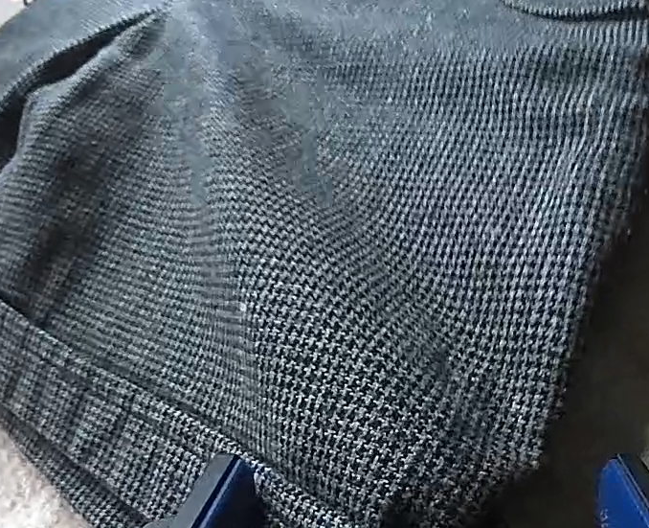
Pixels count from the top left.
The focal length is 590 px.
Which is nearer in depth, point (395, 293) or point (637, 472)?
Answer: point (637, 472)
Point (72, 178) vs point (550, 165): is the first one farther from the camera? Write 1 for yes and 0 for no.
Answer: 1
What is the distance between point (637, 472) and point (488, 275), measured point to point (m)?
Answer: 0.055
